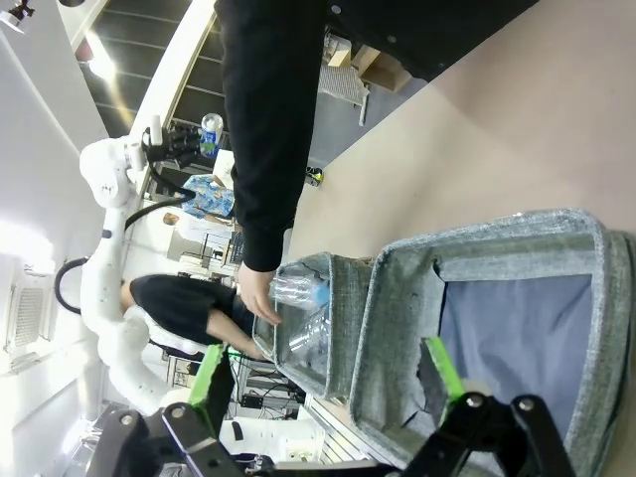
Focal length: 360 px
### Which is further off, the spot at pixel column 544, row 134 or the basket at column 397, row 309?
The basket at column 397, row 309.

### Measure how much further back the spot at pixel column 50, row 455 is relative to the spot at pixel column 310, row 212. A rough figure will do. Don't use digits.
Five feet.

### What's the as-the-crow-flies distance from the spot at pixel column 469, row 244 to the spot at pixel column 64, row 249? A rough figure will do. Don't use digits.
Twelve feet.

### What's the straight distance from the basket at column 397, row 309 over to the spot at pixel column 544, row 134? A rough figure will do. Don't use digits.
One foot.

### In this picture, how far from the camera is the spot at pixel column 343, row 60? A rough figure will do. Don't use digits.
Ten feet.

